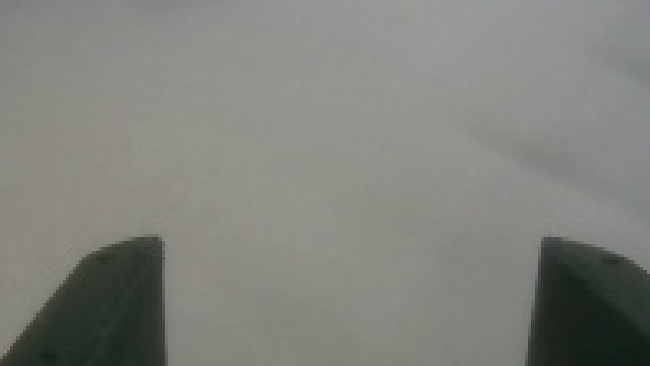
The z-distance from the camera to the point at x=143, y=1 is 9.8 inches.
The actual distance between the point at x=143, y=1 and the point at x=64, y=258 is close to 4.3 inches.
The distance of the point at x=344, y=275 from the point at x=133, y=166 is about 2.7 inches.
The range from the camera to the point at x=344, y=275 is 6.8 inches.
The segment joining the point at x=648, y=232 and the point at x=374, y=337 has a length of 2.9 inches.
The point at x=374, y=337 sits 6.3 inches from the camera.
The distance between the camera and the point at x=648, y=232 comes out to 7.0 inches.
